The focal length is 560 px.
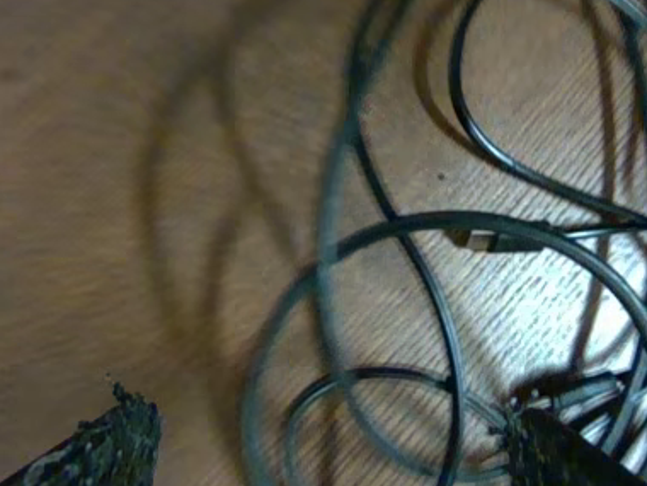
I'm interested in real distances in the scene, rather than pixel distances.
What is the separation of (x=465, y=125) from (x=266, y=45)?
0.064m

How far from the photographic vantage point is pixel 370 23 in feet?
0.536

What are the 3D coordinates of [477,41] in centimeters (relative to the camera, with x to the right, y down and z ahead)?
(4.9, -6.4, 17.2)

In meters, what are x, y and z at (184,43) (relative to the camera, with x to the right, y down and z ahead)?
(-0.037, -0.054, 0.150)

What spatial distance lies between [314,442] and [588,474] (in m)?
0.095

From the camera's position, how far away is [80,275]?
0.142 metres

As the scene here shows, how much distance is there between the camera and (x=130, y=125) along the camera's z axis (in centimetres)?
14.6

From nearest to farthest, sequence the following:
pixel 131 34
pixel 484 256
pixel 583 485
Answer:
pixel 583 485
pixel 131 34
pixel 484 256

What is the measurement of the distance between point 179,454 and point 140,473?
62mm

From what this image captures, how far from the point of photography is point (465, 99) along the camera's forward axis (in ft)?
0.558

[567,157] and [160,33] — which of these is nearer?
[160,33]

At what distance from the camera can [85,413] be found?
0.141m

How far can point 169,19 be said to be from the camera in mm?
149

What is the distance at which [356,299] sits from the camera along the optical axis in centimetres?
15.9

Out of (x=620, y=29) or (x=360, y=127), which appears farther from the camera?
(x=620, y=29)

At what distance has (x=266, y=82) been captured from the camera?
15.5 cm

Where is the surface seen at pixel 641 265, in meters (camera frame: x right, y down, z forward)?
(0.109, 0.008, 0.184)

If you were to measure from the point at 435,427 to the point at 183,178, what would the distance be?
4.02 inches

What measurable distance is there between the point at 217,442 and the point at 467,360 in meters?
0.076

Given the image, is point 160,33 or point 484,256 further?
point 484,256

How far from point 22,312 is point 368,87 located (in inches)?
4.33

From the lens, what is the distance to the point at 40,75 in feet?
0.462

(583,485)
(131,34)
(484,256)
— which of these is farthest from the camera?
(484,256)
